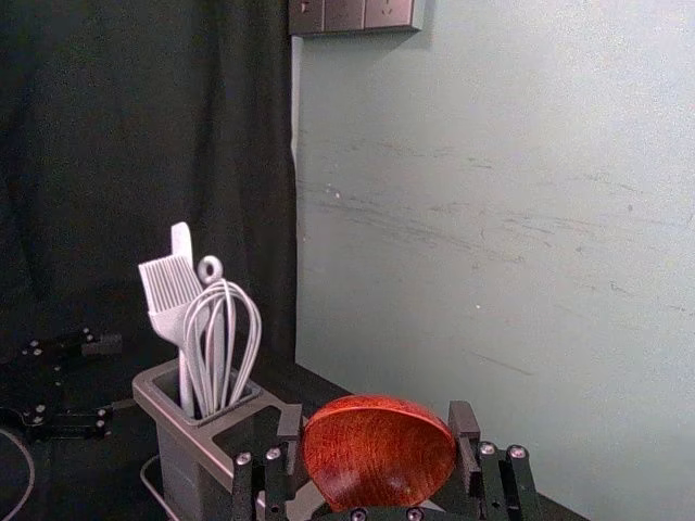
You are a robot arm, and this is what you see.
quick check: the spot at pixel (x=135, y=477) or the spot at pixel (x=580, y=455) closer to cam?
spot at pixel (x=135, y=477)
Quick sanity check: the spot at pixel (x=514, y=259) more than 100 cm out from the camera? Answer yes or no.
No.
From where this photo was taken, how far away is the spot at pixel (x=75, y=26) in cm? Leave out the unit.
63.4
